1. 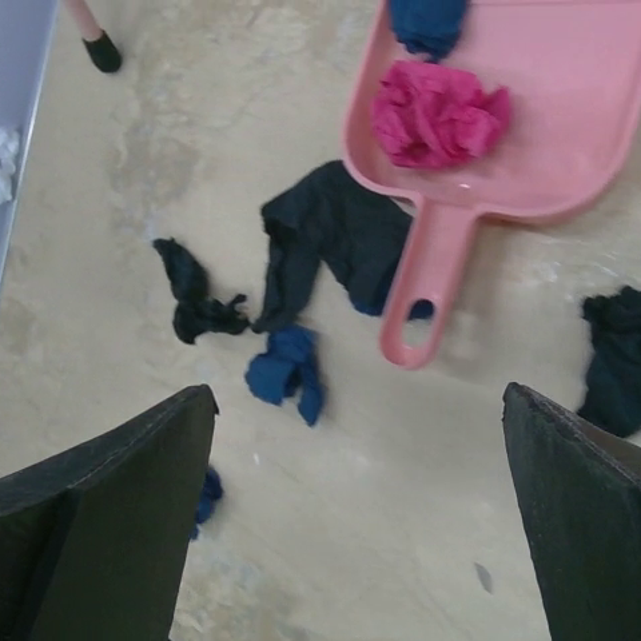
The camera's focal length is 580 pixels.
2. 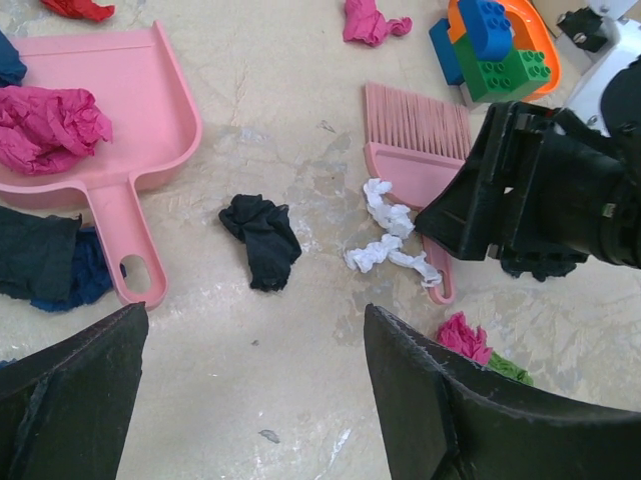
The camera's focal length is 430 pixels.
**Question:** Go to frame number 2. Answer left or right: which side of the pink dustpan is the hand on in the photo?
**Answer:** right

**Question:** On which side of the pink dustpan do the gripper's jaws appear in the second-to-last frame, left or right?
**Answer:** left

